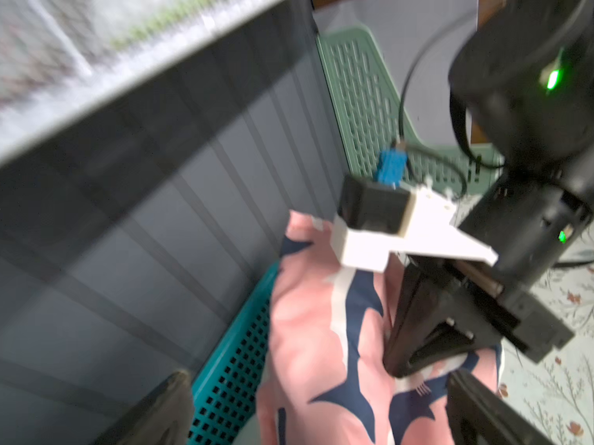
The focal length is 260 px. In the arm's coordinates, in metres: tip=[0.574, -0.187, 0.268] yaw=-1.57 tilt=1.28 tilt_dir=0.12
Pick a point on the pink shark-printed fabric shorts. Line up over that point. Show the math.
Pink shark-printed fabric shorts: at (341, 416)
Going straight down, the gripper lands at: (384, 442)
Gap right in the image ≈ -0.019 m
Gap up in the image ≈ 0.009 m
Image right, in the arm's axes = (cos(yaw), sin(yaw)) = (cos(-1.57), sin(-1.57)) = (0.001, -1.000)
Image up, in the arm's axes = (-sin(yaw), cos(yaw)) = (1.000, 0.001)
Move = gap right × image right + gap up × image up = -0.019 × (0.001, -1.000) + 0.009 × (1.000, 0.001) = (0.009, 0.019) m
Target = tip + move = (0.574, -0.187) + (0.009, 0.019) = (0.583, -0.168) m
Distance to move = √(0.009² + 0.019²) = 0.021 m
Lined up already (within 0.02 m)? 0.021 ≥ 0.02, so no
